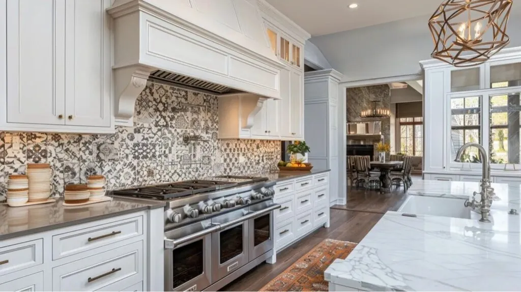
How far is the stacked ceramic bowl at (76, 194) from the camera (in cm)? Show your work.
Edge pixels: (63, 193), (90, 193)
Actual size ≈ 15.8 cm
Size in the image = 90 − 63 = 27 px
Focal length ≈ 320 px
Distance from the camera = focal length × actual size / size in the image = 320 × 15.8 / 27 = 187.3 cm
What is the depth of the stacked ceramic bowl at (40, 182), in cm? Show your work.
Edge pixels: (39, 163), (39, 201)
Actual size ≈ 23.2 cm
Size in the image = 201 − 163 = 38 px
Distance from the camera = focal length × actual size / size in the image = 320 × 23.2 / 38 = 195.4 cm
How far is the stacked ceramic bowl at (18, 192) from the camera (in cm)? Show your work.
Edge pixels: (17, 174), (17, 206)
Actual size ≈ 18.1 cm
Size in the image = 206 − 174 = 32 px
Distance from the camera = focal length × actual size / size in the image = 320 × 18.1 / 32 = 181.0 cm
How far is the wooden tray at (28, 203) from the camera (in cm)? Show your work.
Edge pixels: (0, 203), (56, 200)
Actual size ≈ 33.9 cm
Size in the image = √((56 − 0)² + (203 − 200)²) = 56 px
Distance from the camera = focal length × actual size / size in the image = 320 × 33.9 / 56 = 193.7 cm
